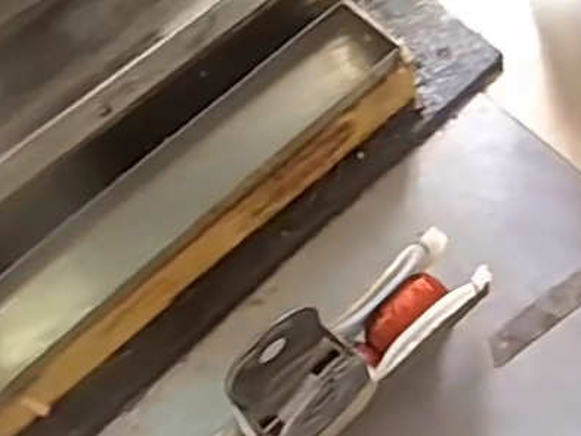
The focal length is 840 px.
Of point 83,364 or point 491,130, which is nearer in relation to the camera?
point 83,364

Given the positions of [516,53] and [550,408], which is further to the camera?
[516,53]

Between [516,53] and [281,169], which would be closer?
[281,169]

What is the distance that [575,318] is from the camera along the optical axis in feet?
1.59

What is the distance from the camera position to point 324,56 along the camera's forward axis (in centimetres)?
50.1

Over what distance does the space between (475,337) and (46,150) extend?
10.44 inches

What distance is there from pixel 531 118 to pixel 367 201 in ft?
0.41

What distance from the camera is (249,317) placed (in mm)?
503

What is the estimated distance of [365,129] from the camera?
50.9 centimetres

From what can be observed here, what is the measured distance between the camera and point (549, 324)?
483 millimetres

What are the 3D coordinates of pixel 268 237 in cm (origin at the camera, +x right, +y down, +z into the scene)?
(-1.3, 1.2, 52.7)

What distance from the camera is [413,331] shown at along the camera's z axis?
17.04 inches

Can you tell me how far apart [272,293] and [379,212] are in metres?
0.09

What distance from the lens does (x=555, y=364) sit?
1.556ft

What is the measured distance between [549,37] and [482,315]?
0.656ft

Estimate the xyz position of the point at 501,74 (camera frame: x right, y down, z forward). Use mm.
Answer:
(144, -97, 555)

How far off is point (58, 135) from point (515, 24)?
0.984 ft

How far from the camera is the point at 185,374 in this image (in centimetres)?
49.6

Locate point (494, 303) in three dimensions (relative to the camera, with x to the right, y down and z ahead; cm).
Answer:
(12.4, 5.2, 49.8)

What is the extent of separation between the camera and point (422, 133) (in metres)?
0.54

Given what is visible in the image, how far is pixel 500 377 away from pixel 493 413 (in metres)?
0.02
